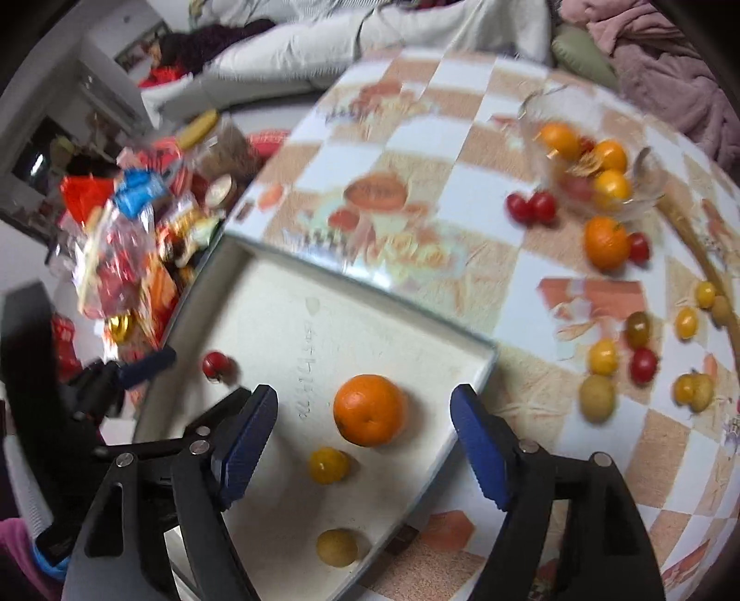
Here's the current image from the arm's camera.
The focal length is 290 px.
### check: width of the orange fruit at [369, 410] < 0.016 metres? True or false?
False.

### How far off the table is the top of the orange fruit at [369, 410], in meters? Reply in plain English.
It reaches 0.036 metres.

